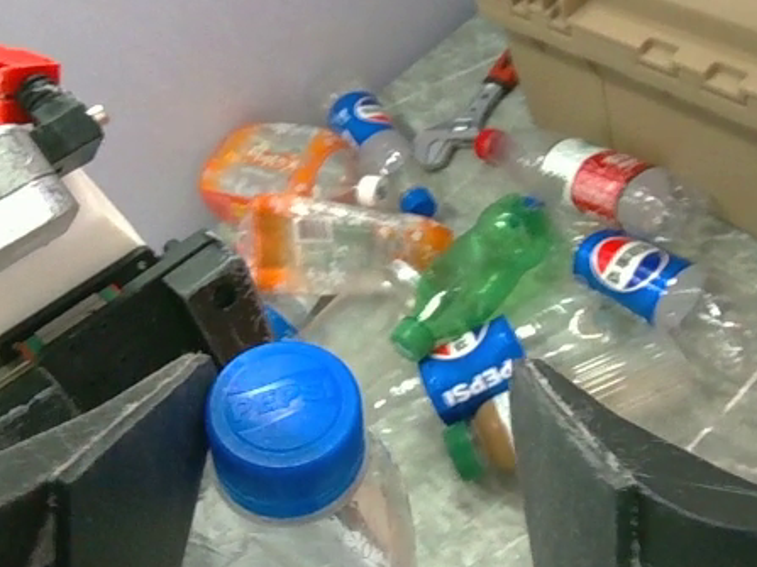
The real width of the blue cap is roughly 2.7 cm.
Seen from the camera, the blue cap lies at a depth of 13.1 cm.
